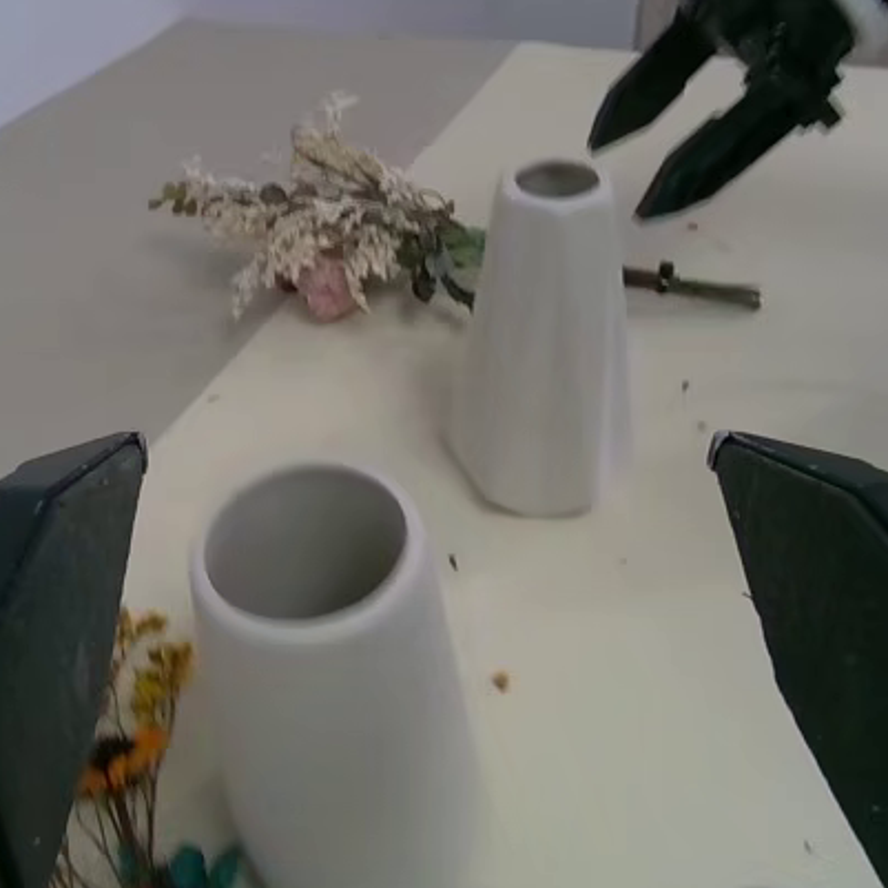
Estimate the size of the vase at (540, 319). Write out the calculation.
Physical size ≈ 14.2 cm
Edge pixels: (540, 162), (540, 514)
Size in pixels = 514 − 162 = 352 px
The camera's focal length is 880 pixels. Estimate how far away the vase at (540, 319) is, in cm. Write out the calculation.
Depth = focal length × physical size ÷ size in pixels = 880 × 14.2 ÷ 352 = 35.5 cm
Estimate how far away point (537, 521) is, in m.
0.37
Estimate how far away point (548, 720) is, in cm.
30.1
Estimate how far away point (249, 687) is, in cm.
19.4
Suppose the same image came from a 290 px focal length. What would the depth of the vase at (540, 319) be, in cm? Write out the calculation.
Depth = focal length × physical size ÷ size in pixels = 290 × 14.2 ÷ 352 = 11.7 cm
